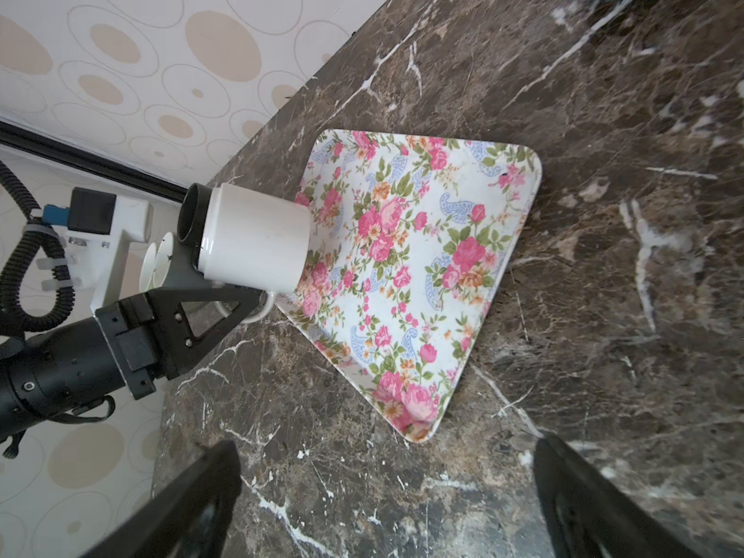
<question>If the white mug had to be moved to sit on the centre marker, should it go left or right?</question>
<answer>Right.</answer>
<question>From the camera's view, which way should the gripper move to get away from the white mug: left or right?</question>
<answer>Right.</answer>
